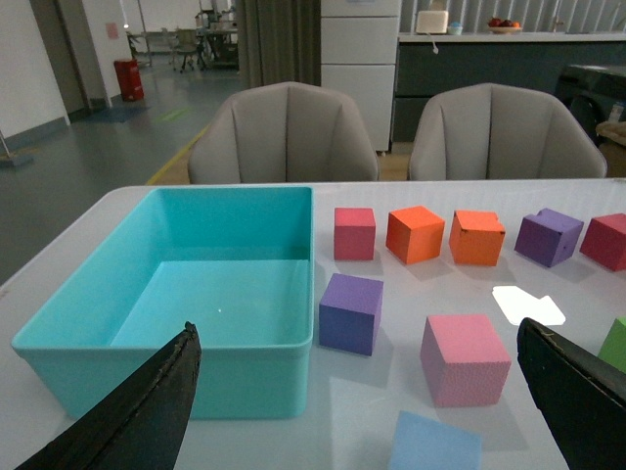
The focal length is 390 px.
- If the purple block at (x=350, y=304) gets picked up only if it is not closer to the camera than the pale blue block at (x=426, y=445), does the purple block at (x=350, y=304) get picked up?
= yes
- If the photo were flipped horizontally, which side would the pale blue block at (x=426, y=445) be on, right or left?
= left
- Does the purple block at (x=350, y=304) miss out on being the less distant of it and the pale blue block at (x=426, y=445) from the lens?
= yes
- If rows were numbered upward starting from the bottom edge, which of the purple block at (x=350, y=304) or the pale blue block at (x=426, y=445) would be in a higher-numbered row?
= the purple block
- Quick one, camera's view: which side of the pale blue block at (x=426, y=445) is farther from the gripper, right or left?
= right
